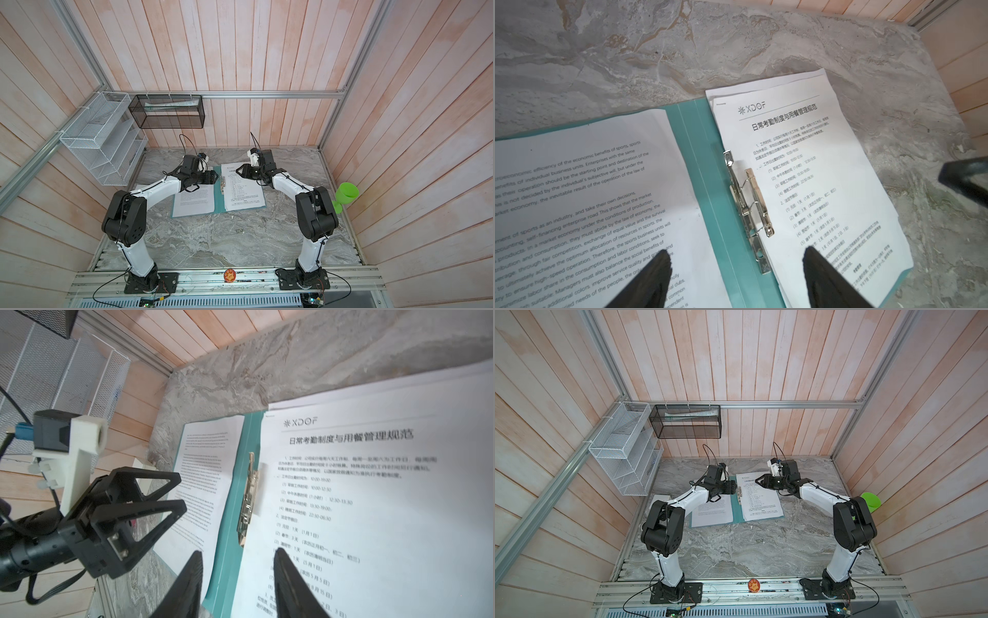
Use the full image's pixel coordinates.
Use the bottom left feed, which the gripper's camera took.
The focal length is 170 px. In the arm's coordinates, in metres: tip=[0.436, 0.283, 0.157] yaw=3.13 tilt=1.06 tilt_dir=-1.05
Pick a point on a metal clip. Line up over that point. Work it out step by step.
Metal clip: pixel (248, 502)
Where the gripper would land: (315, 547)
Error right in the image ~ -0.085 m
Error up in the image ~ 0.055 m
Image right, in the arm's axes = (cos(yaw), sin(yaw)) = (cos(3.13), sin(3.13)) = (-1.000, 0.012)
Image up, in the arm's axes = (-sin(yaw), cos(yaw)) = (-0.012, -1.000)
Move = error right * image right + error up * image up = -0.085 * (-1.000, 0.012) + 0.055 * (-0.012, -1.000) = (0.084, -0.056) m
Goal = tip + move = (0.436, 0.283) + (0.084, -0.056) = (0.520, 0.227) m
Distance to move = sqrt(0.084**2 + (-0.056)**2) = 0.101 m
Lined up before moving (within 0.02 m)? 0.101 >= 0.02, so no
